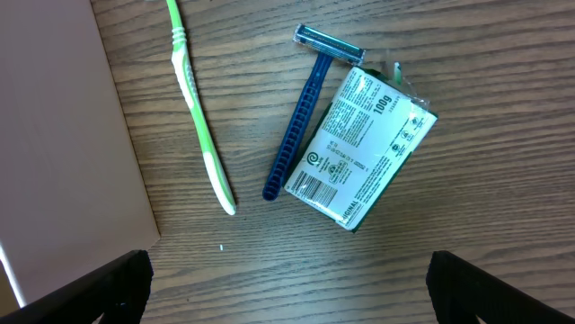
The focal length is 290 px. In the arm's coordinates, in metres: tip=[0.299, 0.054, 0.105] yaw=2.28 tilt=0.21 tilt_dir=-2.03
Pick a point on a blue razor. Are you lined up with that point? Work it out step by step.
Blue razor: pixel (332, 49)
Spot straight below the gripper: (297, 184)
Offset right in the image ≈ 0.019 m
Offset up in the image ≈ 0.079 m
Image right, in the arm's axes = (cos(yaw), sin(yaw)) = (cos(2.28), sin(2.28)) = (-0.651, 0.759)
Image up, in the arm's axes = (-sin(yaw), cos(yaw)) = (-0.759, -0.651)
Move = offset right × image right + offset up × image up = 0.019 × (-0.651, 0.759) + 0.079 × (-0.759, -0.651) = (-0.072, -0.037) m
New position = tip + move = (0.299, 0.054) + (-0.072, -0.037) = (0.227, 0.017) m
Distance to move = √((-0.072)² + (-0.037)²) = 0.081 m
Lined up (within 0.02 m)? 0.081 ≥ 0.02, so no
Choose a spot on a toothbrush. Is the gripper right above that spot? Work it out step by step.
Toothbrush: pixel (181, 57)
Spot straight below the gripper: (297, 184)
Offset right in the image ≈ -0.078 m
Offset up in the image ≈ 0.077 m
Image right, in the arm's axes = (cos(yaw), sin(yaw)) = (cos(2.28), sin(2.28)) = (-0.651, 0.759)
Image up, in the arm's axes = (-sin(yaw), cos(yaw)) = (-0.759, -0.651)
Move = offset right × image right + offset up × image up = -0.078 × (-0.651, 0.759) + 0.077 × (-0.759, -0.651) = (-0.008, -0.109) m
New position = tip + move = (0.299, 0.054) + (-0.008, -0.109) = (0.291, -0.055) m
Distance to move = √((-0.008)² + (-0.109)²) = 0.109 m
Lined up (within 0.02 m)? 0.109 ≥ 0.02, so no
